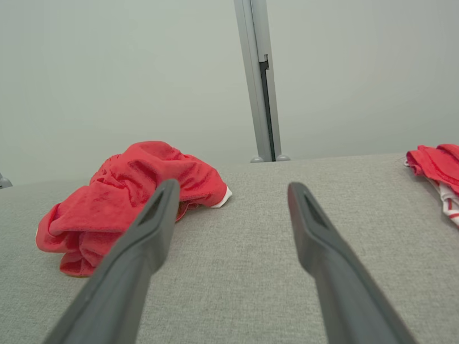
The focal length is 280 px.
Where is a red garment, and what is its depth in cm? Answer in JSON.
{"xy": [85, 223], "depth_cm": 23.4}
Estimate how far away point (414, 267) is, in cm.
22.0
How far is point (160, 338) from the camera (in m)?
0.205
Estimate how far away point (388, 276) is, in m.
0.217
